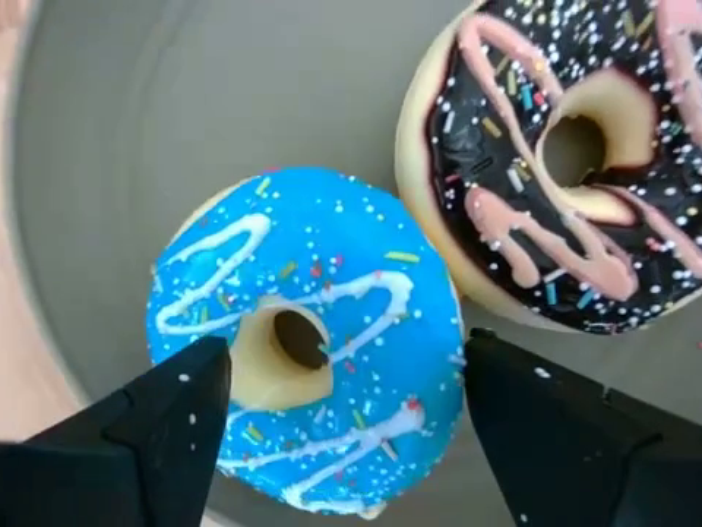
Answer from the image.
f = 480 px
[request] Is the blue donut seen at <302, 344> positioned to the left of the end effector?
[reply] yes
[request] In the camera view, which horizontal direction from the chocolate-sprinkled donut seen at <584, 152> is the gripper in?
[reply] left
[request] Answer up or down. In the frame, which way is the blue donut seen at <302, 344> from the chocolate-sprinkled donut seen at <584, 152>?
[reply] down
